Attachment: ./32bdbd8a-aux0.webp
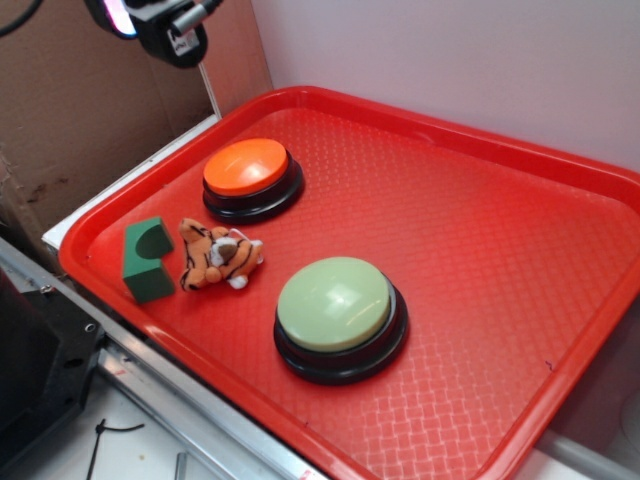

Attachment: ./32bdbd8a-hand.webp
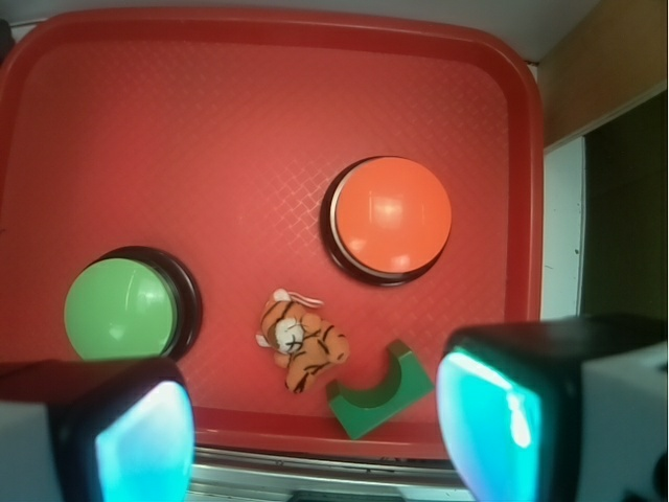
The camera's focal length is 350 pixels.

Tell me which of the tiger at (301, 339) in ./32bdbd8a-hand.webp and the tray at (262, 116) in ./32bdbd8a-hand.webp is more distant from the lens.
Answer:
tray
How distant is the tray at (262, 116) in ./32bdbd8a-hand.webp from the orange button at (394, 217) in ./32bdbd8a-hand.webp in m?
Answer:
0.124
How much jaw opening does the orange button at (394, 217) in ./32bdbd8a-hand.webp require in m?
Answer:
0.073
